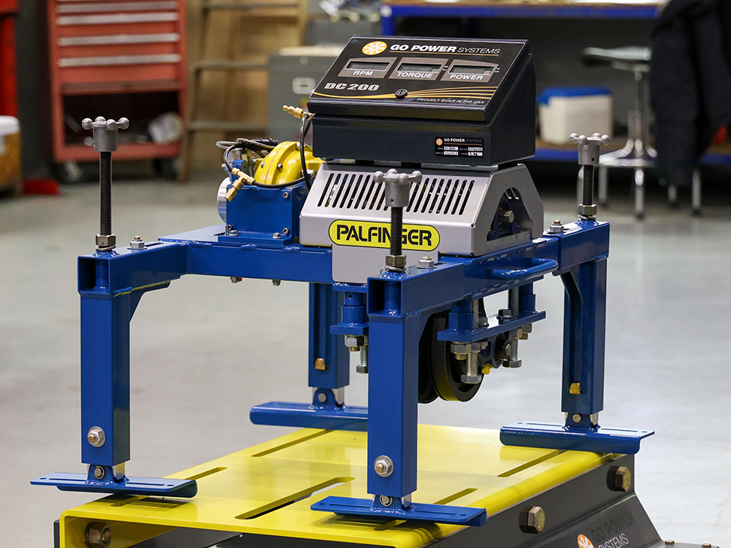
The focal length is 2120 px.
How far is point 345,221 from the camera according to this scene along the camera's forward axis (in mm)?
3349

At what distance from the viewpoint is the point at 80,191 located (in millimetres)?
12313

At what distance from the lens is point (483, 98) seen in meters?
3.27

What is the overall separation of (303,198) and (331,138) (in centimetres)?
17

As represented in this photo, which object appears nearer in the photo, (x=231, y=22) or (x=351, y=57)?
(x=351, y=57)

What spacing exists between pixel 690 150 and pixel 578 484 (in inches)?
257

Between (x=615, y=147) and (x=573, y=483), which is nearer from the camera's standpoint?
(x=573, y=483)

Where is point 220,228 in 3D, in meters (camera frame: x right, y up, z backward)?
(-0.25, 0.08, -3.73)

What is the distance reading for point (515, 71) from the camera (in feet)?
11.2

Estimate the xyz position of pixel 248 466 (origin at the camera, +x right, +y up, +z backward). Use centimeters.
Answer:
(-21, -35, -387)

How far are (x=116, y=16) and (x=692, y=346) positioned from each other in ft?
21.4

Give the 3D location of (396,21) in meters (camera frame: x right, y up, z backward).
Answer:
(0.18, 1.46, -12.26)

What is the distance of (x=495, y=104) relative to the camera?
3288mm

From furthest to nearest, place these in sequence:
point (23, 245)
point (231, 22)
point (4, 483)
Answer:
point (231, 22) > point (23, 245) > point (4, 483)

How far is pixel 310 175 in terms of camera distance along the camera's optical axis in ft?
12.0

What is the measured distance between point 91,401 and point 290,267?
1.28 ft

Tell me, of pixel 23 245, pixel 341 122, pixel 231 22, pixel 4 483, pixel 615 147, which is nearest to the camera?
pixel 341 122

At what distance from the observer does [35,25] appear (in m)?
13.2

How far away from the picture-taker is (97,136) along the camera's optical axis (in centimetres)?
332

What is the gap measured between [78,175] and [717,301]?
620cm

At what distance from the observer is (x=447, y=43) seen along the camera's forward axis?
357 cm

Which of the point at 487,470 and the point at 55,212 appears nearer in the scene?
the point at 487,470

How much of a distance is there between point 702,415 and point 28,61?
850cm
